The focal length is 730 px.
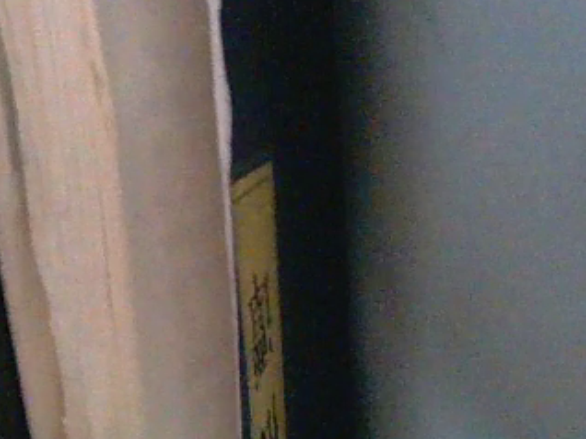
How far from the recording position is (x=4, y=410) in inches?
3.68

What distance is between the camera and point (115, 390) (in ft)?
0.27

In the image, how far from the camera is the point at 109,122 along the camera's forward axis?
0.07 metres

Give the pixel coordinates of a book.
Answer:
(133, 176)

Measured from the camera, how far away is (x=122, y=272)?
77 millimetres
